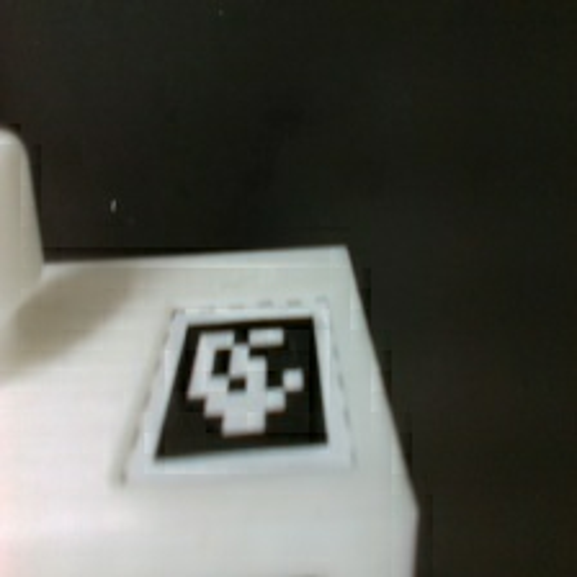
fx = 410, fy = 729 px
The estimated distance from the surface at (x=480, y=166) to the surface at (x=495, y=158) is 0.5 centimeters.
The z-distance from the camera to the surface at (x=395, y=184) is 12.7 centimeters.
A straight line from the surface at (x=482, y=472) to the surface at (x=519, y=194) would be 6.1 centimeters long.
The surface at (x=519, y=194) appears at a camera distance of 13.0 centimeters.
The vector from the surface at (x=395, y=184) to the surface at (x=493, y=539) has a length of 9.5 centimeters.
